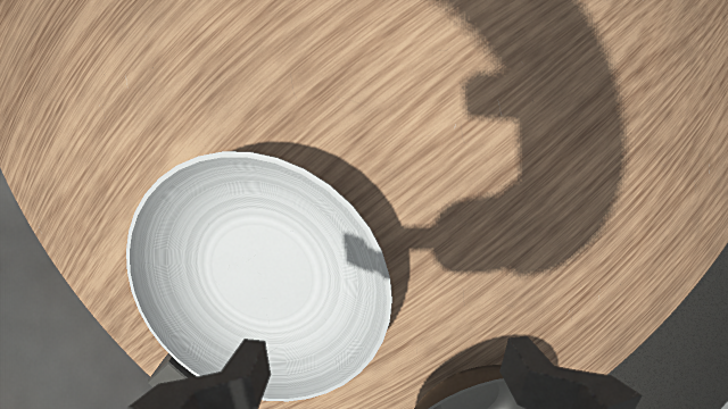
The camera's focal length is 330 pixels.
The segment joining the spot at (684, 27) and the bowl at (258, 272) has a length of 17.6 in.
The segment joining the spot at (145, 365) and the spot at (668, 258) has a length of 21.4 in.
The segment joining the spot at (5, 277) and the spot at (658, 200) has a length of 36.7 in.
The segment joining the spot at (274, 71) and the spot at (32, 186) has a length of 11.1 in.
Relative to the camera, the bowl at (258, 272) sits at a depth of 9.0 in.
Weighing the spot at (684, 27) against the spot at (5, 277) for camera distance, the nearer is the spot at (684, 27).
